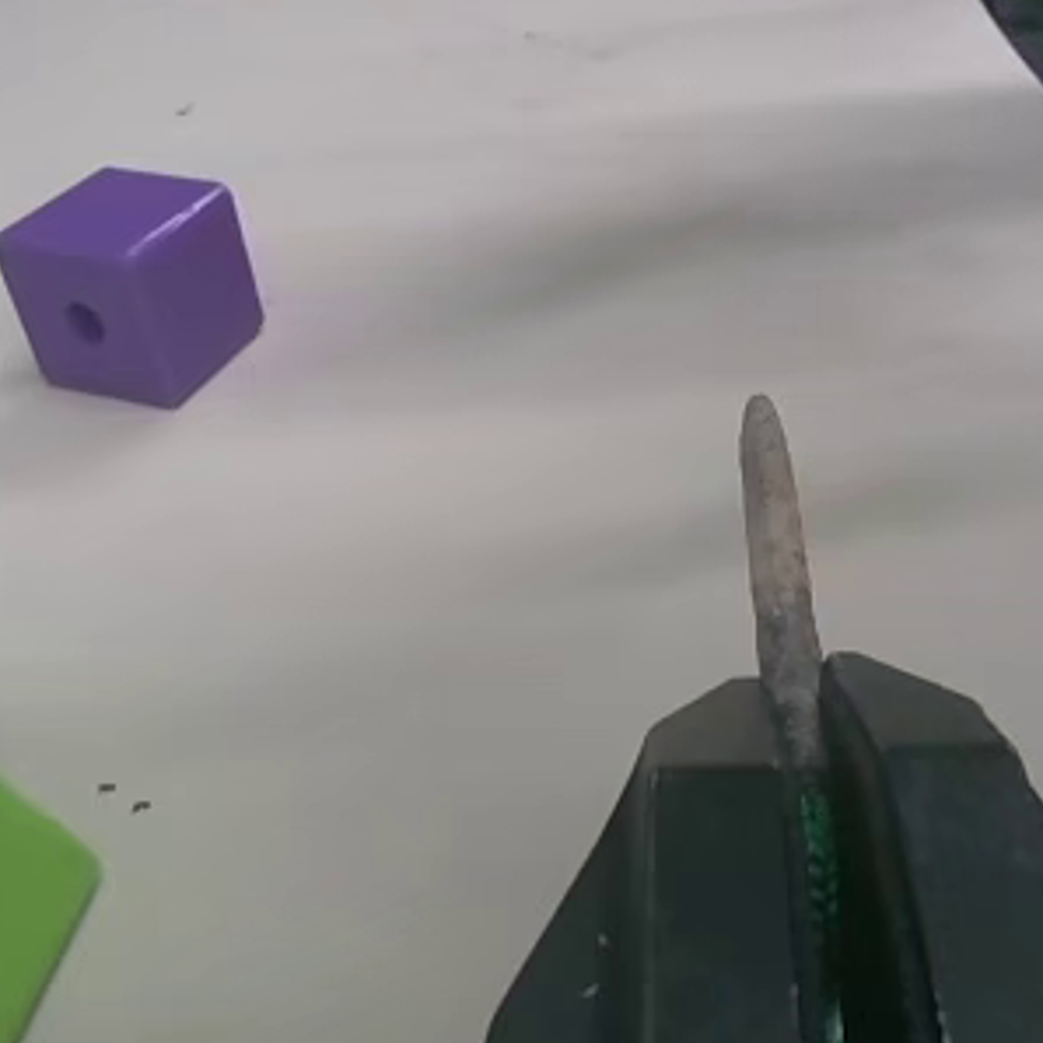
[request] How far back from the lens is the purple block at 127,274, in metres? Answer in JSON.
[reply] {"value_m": 0.22}
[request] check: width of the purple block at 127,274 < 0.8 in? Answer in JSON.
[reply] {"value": false}
